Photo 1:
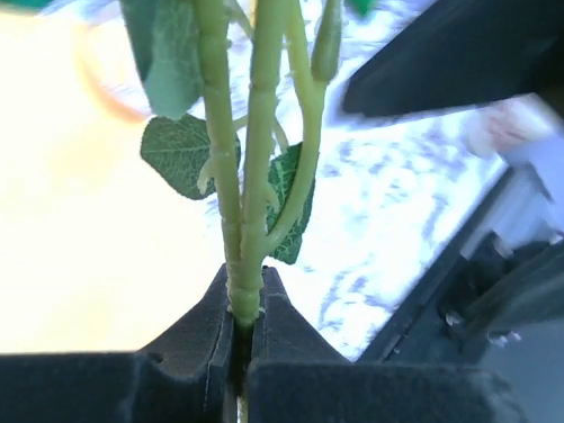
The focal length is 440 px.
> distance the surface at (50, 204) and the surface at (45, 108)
9.0 centimetres
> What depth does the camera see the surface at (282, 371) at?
3.3 centimetres
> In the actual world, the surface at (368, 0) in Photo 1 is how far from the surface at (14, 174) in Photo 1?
52.6 centimetres
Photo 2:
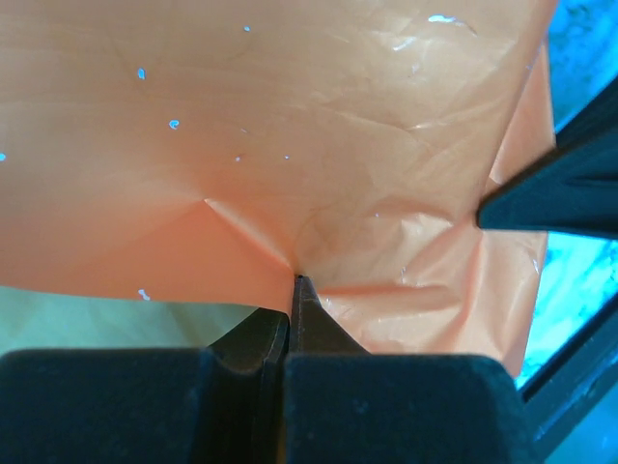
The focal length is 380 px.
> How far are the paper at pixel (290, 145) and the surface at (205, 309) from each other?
6.8 centimetres
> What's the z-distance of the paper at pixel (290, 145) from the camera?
13.4 centimetres
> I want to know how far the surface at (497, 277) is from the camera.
19.2 centimetres
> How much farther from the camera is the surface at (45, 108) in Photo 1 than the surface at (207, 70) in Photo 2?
28.1 centimetres
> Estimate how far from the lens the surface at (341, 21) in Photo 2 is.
12.4 centimetres
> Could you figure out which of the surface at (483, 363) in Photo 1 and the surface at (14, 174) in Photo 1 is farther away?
the surface at (483, 363) in Photo 1
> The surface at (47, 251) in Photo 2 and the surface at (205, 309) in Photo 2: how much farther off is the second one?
2.7 centimetres
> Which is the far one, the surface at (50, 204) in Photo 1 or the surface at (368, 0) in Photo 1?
the surface at (368, 0) in Photo 1
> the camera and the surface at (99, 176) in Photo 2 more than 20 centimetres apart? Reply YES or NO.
NO
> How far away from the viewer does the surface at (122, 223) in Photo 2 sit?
12.2 centimetres
